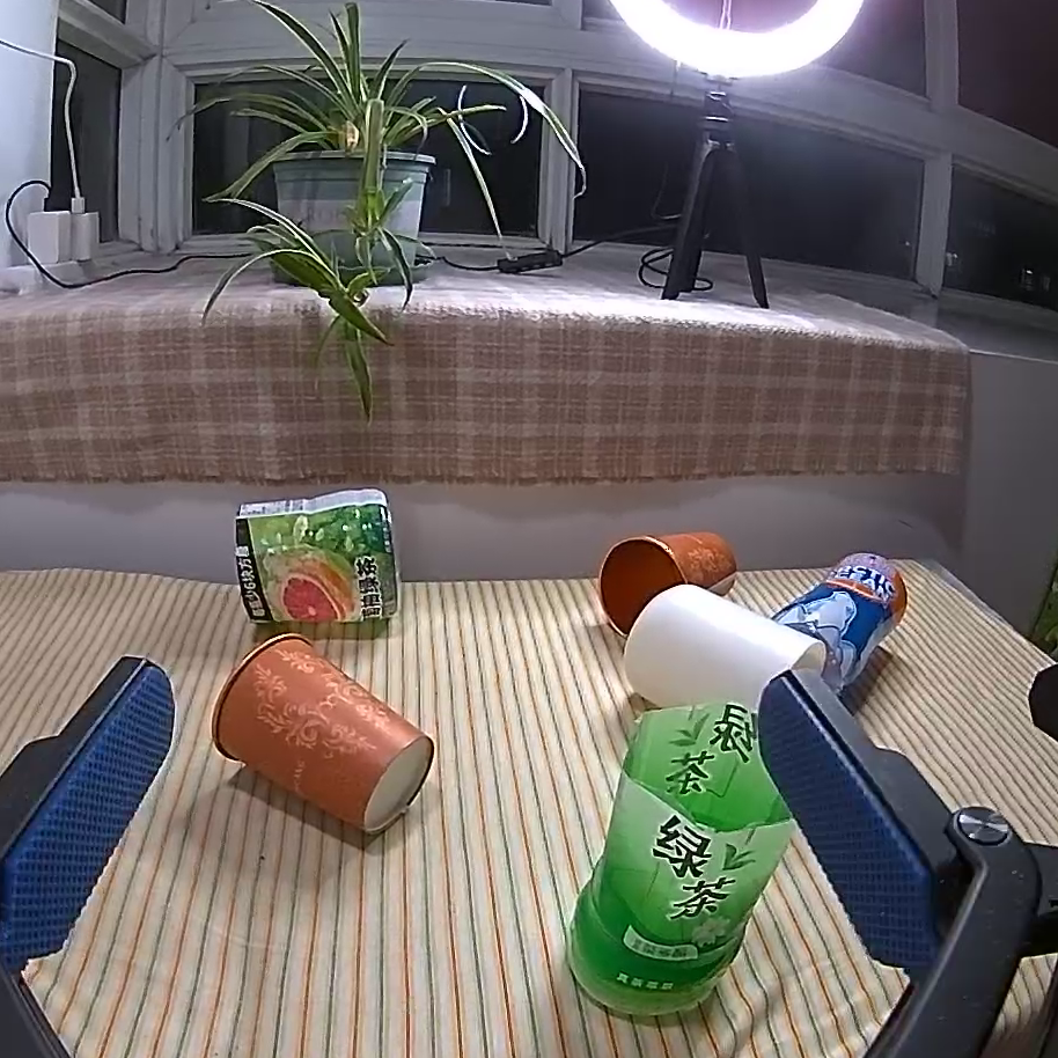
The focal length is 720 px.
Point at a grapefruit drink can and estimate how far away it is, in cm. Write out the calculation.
Position in the image: (318, 573)
Opposite edges: (238, 573), (395, 557)
Size in the image = √((395 − 238)² + (573 − 557)²) = 158 px
Real size ≈ 9.4 cm
Distance from the camera = focal length × real size ÷ size in the image = 720 × 9.4 ÷ 158 = 42.8 cm
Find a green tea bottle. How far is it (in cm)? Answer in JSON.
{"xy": [677, 878], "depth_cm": 17.0}
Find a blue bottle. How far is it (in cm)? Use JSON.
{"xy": [851, 611], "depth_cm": 36.5}
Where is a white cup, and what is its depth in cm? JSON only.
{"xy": [718, 646], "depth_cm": 33.5}
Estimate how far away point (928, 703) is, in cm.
36.7
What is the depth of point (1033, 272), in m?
1.321
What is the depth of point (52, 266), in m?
0.608
